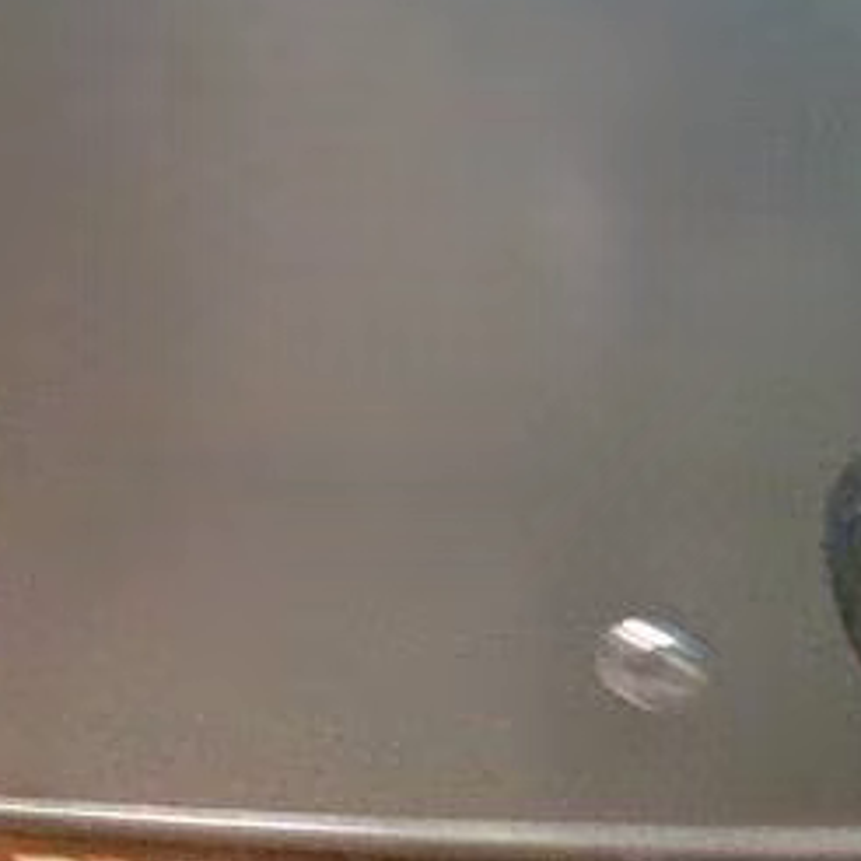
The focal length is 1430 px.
Tell me the distance from the viewpoint to the small round lock. No need to be exact. Say it as you would aloud.
Answer:
thirty-one centimetres
Does the small round lock fit in 1.6 centimetres of space side to side? Reply YES or NO.
Answer:
NO
